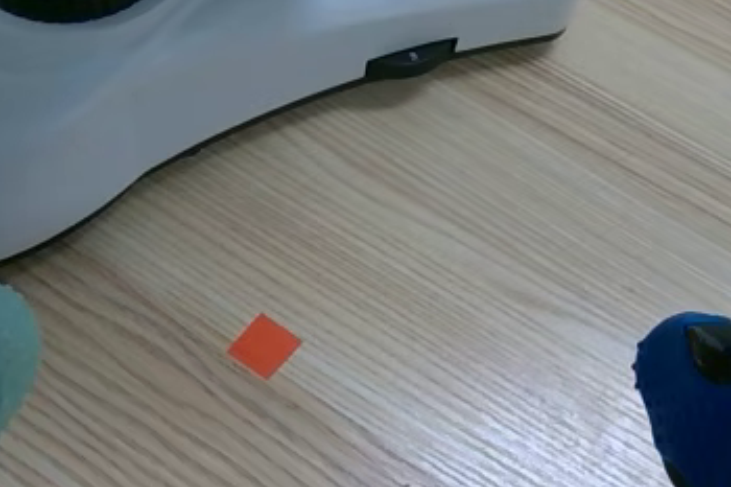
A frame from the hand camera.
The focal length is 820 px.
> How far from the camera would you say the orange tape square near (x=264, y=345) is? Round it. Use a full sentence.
Judging by eye, the orange tape square near (x=264, y=345) is 29 centimeters from the camera.
